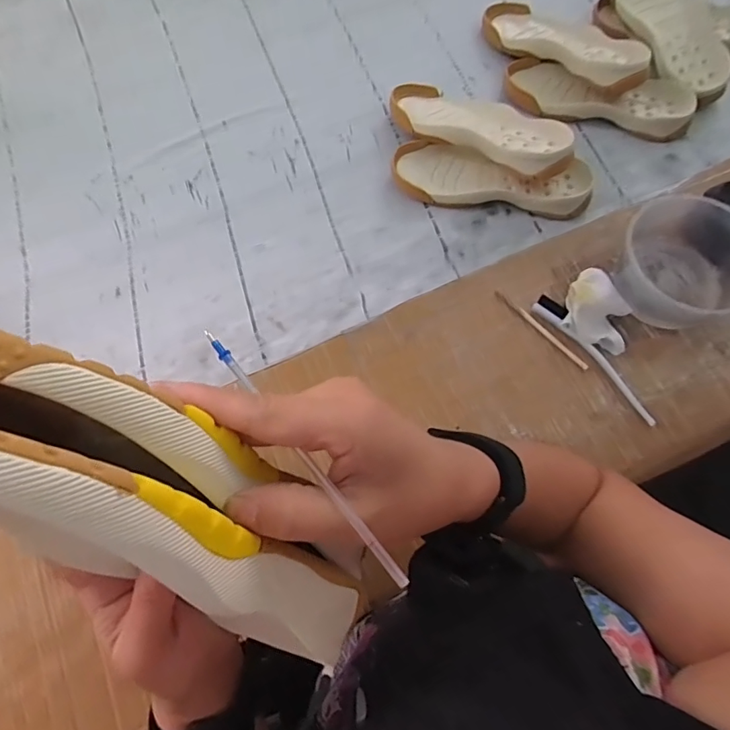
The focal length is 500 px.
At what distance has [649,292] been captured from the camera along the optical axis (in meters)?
0.494

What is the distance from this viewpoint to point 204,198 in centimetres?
64.8

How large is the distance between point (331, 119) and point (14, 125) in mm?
440

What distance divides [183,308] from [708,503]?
1138mm

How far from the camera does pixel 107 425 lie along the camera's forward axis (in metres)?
0.155

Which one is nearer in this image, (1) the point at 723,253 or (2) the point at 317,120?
(1) the point at 723,253

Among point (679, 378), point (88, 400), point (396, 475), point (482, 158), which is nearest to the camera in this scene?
point (88, 400)

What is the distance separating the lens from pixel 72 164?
668 mm

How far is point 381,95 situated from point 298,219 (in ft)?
0.787

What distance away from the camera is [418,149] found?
64.9cm

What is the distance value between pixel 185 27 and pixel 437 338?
63.2 centimetres

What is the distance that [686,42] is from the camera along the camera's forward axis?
0.701 metres

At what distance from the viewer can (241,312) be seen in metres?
0.588

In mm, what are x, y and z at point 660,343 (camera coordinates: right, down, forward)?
(313, -22, 529)

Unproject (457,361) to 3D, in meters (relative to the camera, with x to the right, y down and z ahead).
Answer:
(0.097, -0.003, 0.524)

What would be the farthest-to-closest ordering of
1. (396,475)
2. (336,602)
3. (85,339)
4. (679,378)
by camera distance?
(85,339) → (679,378) → (336,602) → (396,475)

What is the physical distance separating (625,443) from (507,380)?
12.8 centimetres

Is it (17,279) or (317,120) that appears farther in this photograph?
(317,120)

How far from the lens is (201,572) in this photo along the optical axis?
0.162m

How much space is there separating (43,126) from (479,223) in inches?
24.10

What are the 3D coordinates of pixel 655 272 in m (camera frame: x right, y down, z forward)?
(0.325, -0.104, 0.560)

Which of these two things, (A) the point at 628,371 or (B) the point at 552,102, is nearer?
(A) the point at 628,371

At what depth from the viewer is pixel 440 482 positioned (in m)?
0.215
